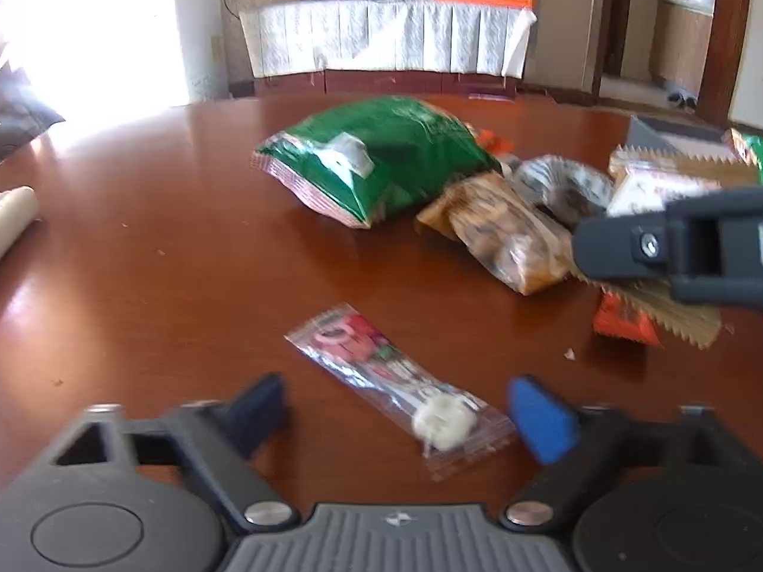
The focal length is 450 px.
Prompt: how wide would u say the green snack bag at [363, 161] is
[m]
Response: 0.107 m

